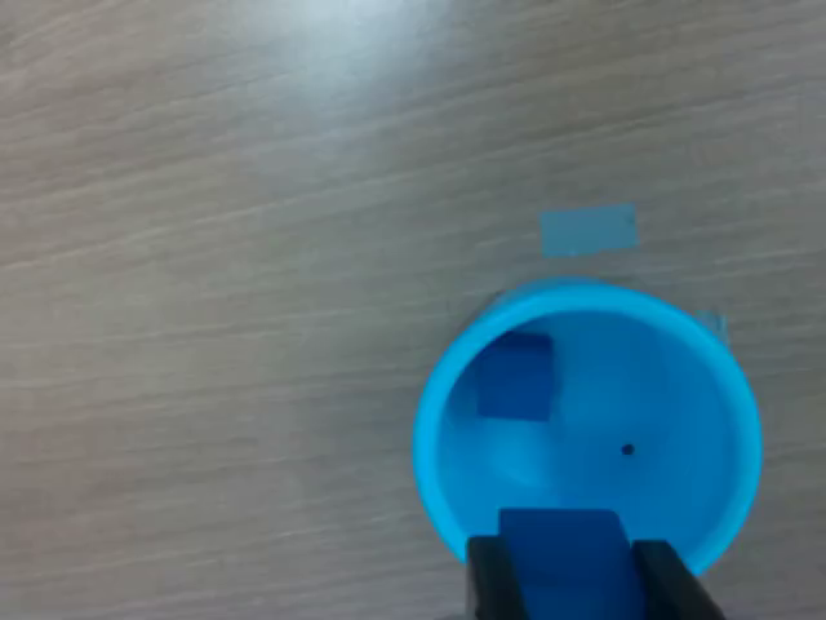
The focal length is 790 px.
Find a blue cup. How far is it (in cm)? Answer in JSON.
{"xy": [647, 435], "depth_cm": 29.2}
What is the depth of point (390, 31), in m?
0.282
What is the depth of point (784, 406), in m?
0.295
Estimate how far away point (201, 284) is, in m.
0.310
